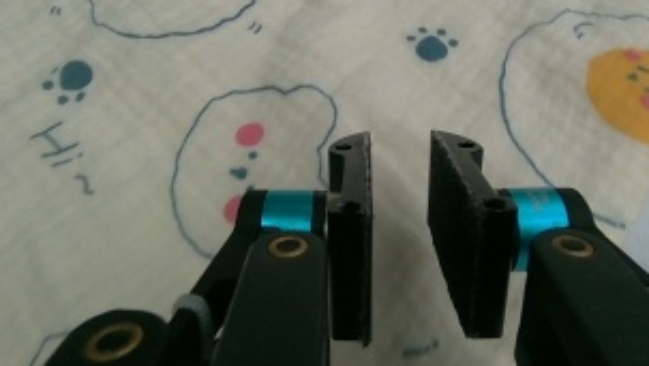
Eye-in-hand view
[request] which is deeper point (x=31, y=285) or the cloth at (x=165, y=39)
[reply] The cloth at (x=165, y=39)
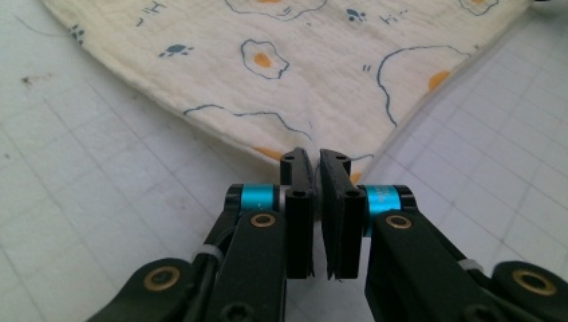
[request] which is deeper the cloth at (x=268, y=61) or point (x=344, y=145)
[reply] The cloth at (x=268, y=61)
